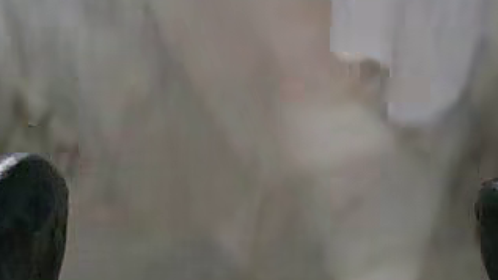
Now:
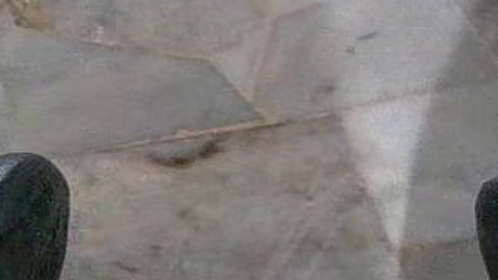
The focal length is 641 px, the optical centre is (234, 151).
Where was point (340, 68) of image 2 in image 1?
[329, 234]
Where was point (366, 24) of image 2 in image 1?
[351, 194]
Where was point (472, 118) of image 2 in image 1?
[459, 279]
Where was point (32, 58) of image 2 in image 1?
hidden
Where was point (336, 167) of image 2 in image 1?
out of view
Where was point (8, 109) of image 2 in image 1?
out of view
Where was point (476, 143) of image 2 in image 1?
out of view
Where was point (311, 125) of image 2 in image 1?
out of view
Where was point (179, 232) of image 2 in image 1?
out of view
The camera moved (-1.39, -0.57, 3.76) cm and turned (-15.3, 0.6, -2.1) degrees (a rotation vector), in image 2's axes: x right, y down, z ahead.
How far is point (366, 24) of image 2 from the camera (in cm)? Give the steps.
Match in image 1: (351, 194)
Lens distortion: small
Without the rotation = (351, 194) rotated by (15.3, -0.6, 2.1) degrees = (347, 25)
Parallax in x = 347 - 366 = -19 px
Pixels from centre = 347 - 234 = 113 px
Depth = (focal length * move right - pixels from centre * move ahead) / parallax = (641 * (-1.39) - 113 * 3.76) / (-19) = (-890.99 - 424.88) / (-19) = -1315.87 / (-19) = 69.3 cm
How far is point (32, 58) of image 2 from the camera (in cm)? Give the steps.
Match in image 1: hidden, so can't triangulate
Estimated depth ~ 76.2 cm
